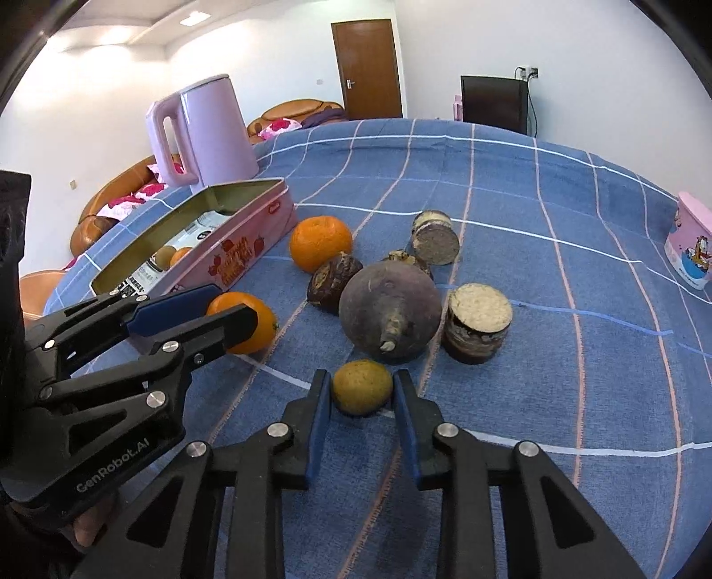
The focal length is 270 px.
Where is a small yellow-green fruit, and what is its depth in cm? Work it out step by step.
Location: (363, 392)
Edges: (362, 359), (362, 417)
Size in pixels = 417 − 359 = 58 px
True size ≈ 2.5 cm
Distance from the camera = focal length × true size / size in pixels = 270 × 2.5 / 58 = 11.6 cm
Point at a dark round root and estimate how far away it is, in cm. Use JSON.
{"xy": [390, 312], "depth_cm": 11.0}
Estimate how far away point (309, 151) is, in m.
0.392
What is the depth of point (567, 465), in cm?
8.1
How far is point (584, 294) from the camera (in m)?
0.146
